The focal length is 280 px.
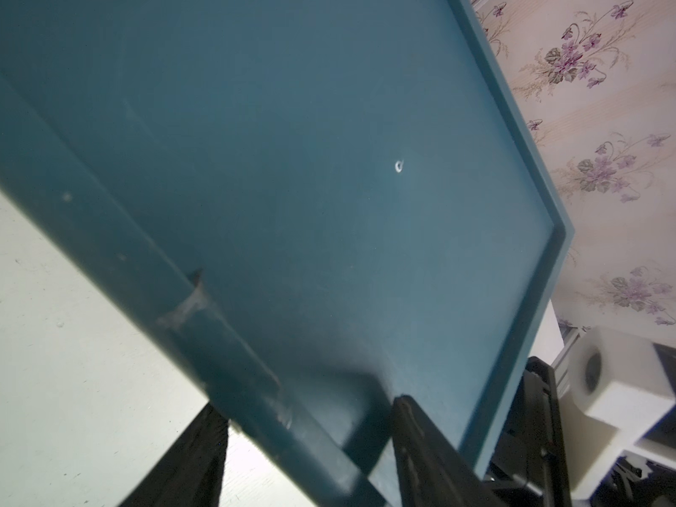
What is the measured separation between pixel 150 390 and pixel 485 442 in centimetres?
24.9

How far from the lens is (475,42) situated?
157mm

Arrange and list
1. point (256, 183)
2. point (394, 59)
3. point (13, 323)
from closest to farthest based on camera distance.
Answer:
point (256, 183), point (394, 59), point (13, 323)

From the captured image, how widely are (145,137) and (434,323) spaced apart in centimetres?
11.1

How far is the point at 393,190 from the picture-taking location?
0.114 meters

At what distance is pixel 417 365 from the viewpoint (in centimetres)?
10.7

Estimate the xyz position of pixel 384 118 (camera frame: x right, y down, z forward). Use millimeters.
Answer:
(18, -51, 116)

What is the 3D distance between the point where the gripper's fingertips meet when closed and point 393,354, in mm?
33

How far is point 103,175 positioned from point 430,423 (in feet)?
0.328

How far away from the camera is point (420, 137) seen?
0.419 feet

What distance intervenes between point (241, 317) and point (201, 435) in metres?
0.033

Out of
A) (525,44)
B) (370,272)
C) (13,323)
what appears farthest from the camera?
(525,44)

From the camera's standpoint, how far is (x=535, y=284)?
0.163 metres

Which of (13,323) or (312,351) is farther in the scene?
(13,323)

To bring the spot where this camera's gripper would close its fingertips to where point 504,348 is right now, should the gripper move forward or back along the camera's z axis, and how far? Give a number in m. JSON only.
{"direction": "forward", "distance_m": 0.046}

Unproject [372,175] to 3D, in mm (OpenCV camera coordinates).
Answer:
(12, -28, 109)

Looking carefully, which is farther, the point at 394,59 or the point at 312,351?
the point at 394,59

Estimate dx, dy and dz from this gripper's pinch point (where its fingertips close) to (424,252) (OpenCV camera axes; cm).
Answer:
(4.4, -5.0, 2.4)

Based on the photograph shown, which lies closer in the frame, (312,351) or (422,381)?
(312,351)

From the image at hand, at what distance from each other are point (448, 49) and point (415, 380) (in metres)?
0.148

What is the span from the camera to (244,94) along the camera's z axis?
80 millimetres

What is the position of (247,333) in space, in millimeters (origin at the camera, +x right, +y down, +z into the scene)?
(-24, 20, 73)

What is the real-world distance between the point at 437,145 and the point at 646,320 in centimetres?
77.5

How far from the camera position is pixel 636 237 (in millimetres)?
603

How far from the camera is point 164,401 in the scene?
235mm

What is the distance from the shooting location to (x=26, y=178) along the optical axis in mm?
46

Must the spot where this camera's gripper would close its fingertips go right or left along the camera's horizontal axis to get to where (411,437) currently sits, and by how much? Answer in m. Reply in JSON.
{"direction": "right", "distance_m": 0.029}
